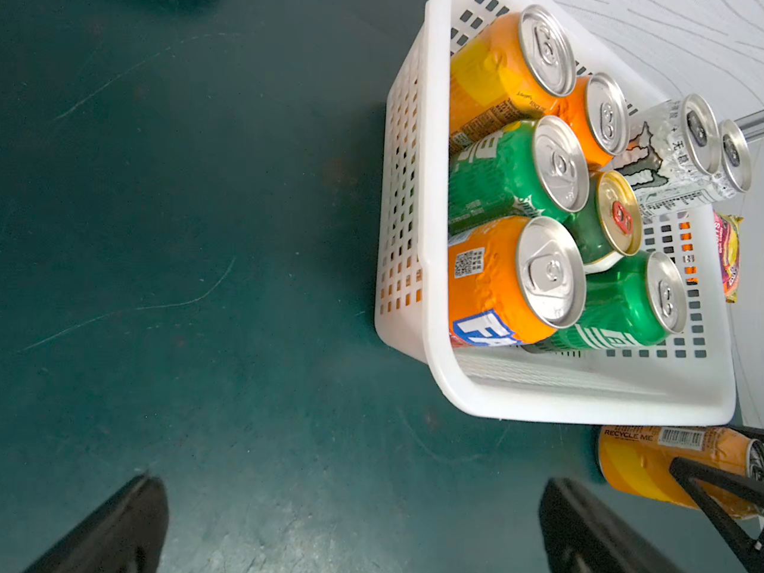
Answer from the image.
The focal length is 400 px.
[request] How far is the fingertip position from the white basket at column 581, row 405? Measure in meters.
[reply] 0.184
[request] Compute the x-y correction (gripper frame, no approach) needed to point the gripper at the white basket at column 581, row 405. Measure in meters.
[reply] right by 0.128; down by 0.076
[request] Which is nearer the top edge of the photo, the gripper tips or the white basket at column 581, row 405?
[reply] the white basket at column 581, row 405
